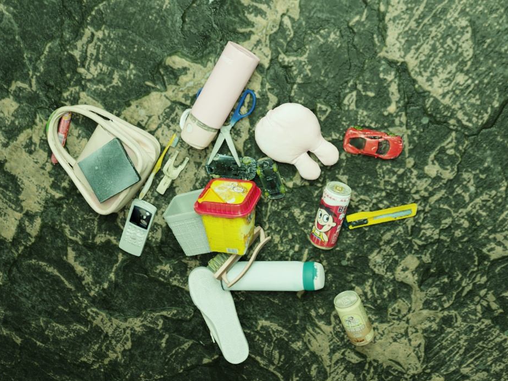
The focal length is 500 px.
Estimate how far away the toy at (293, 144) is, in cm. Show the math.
Edges: (261, 118), (319, 176)
Physical span parallel to the image plane ≈ 15.5 cm
Apparent span = √((319 - 261)² + (176 - 118)²) = 82 px
Distance = focal length · physical span / apparent span = 500 · 15.5 / 82 = 94.5 cm
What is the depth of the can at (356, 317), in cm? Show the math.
Edges: (343, 291), (365, 344)
Physical span parallel to the image plane ≈ 12.9 cm
Apparent span = √((365 - 343)² + (344 - 291)²) = 57 px
Distance = focal length · physical span / apparent span = 500 · 12.9 / 57 = 113.2 cm
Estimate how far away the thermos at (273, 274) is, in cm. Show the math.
Edges: (222, 281), (324, 281)
Physical span parallel to the image plane ≈ 22.6 cm
Apparent span = 324 - 222 = 102 px
Distance = focal length · physical span / apparent span = 500 · 22.6 / 102 = 110.8 cm
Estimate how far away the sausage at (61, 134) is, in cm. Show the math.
Edges: (67, 112), (54, 164)
Physical span parallel to the image plane ≈ 11.5 cm
Apparent span = √((67 - 54)² + (164 - 112)²) = 54 px
Distance = focal length · physical span / apparent span = 500 · 11.5 / 54 = 106.5 cm
